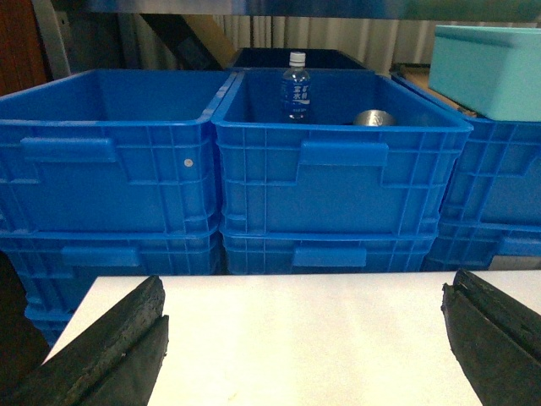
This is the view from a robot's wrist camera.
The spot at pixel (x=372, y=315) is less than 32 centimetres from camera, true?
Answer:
No.
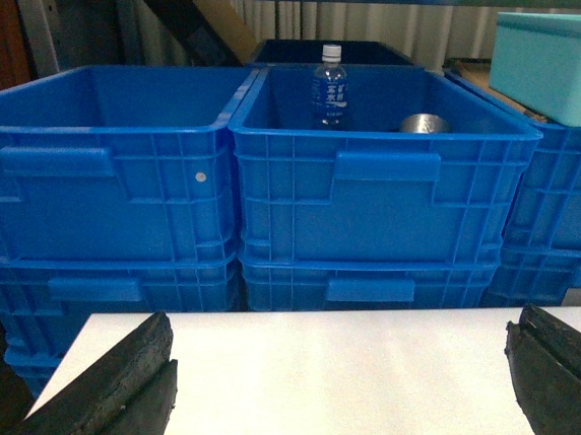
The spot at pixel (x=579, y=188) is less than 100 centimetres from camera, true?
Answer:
Yes.
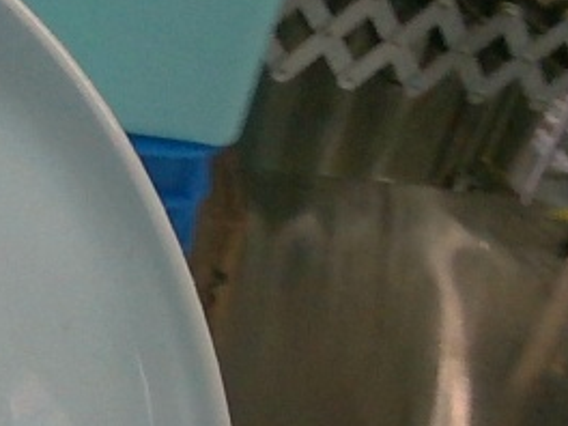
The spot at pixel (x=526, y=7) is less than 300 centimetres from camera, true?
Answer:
Yes.
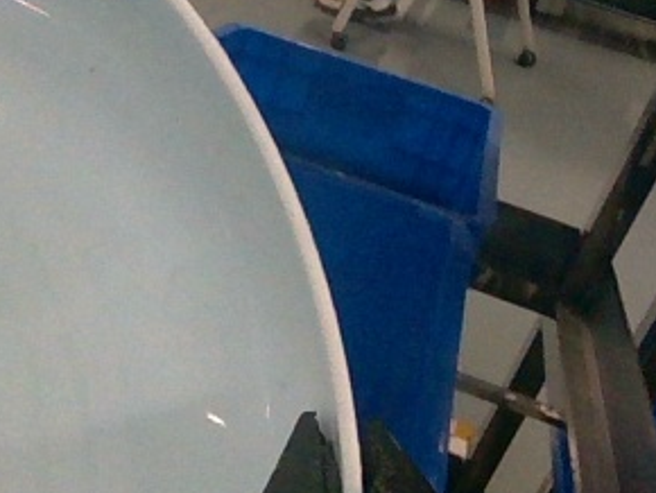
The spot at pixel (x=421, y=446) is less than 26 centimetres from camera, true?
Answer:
No.
